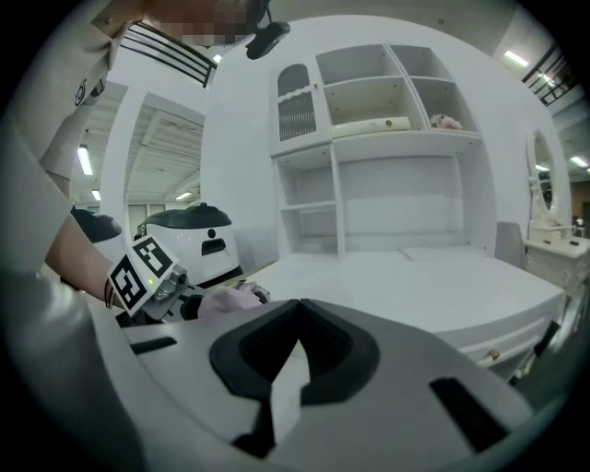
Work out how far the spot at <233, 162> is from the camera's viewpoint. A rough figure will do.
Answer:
1.05 m
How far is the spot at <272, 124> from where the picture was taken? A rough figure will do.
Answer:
0.57 m
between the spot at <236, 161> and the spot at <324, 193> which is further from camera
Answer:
the spot at <236, 161>
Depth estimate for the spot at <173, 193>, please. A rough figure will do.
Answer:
4.03 m
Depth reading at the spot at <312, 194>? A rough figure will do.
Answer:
0.79 m
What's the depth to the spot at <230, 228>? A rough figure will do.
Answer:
0.87 m
